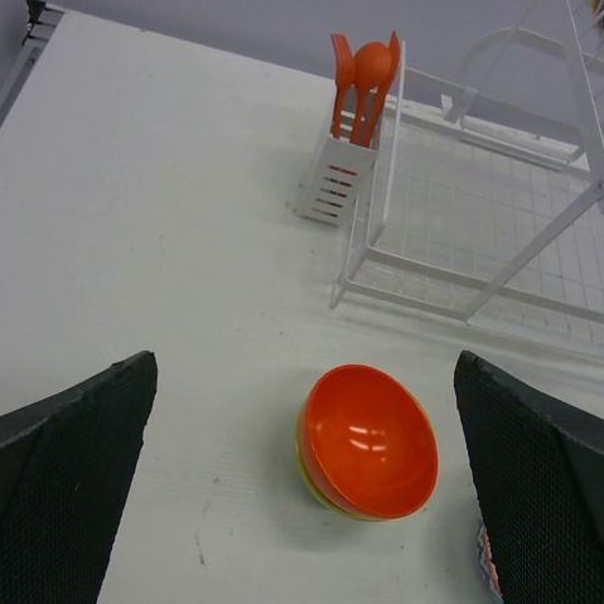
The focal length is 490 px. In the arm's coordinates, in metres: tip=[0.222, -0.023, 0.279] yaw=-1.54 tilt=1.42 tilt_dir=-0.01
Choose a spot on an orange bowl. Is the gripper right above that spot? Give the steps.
Orange bowl: at (365, 434)
Spot straight below the gripper: (225, 525)
Offset right in the picture ≈ 0.098 m
Offset up in the picture ≈ 0.063 m
Picture right, in the arm's axes = (cos(yaw), sin(yaw)) = (cos(-1.54), sin(-1.54)) = (0.031, -1.000)
Picture up, in the arm's axes = (-sin(yaw), cos(yaw)) = (1.000, 0.031)
Move = offset right × picture right + offset up × picture up = 0.098 × (0.031, -1.000) + 0.063 × (1.000, 0.031) = (0.066, -0.096) m
Goal = tip + move = (0.222, -0.023) + (0.066, -0.096) = (0.288, -0.119) m
Length of the move = √(0.066² + (-0.096)²) = 0.116 m
Lined up (within 0.02 m)? 0.116 ≥ 0.02, so no
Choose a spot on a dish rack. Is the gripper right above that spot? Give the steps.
Dish rack: at (536, 250)
Spot straight below the gripper: (225, 525)
Offset right in the picture ≈ 0.197 m
Offset up in the picture ≈ 0.172 m
Picture right, in the arm's axes = (cos(yaw), sin(yaw)) = (cos(-1.54), sin(-1.54)) = (0.031, -1.000)
Picture up, in the arm's axes = (-sin(yaw), cos(yaw)) = (1.000, 0.031)
Move = offset right × picture right + offset up × picture up = 0.197 × (0.031, -1.000) + 0.172 × (1.000, 0.031) = (0.178, -0.192) m
Goal = tip + move = (0.222, -0.023) + (0.178, -0.192) = (0.400, -0.215) m
Length of the move = √(0.178² + (-0.192)²) = 0.262 m
Lined up (within 0.02 m)? 0.262 ≥ 0.02, so no
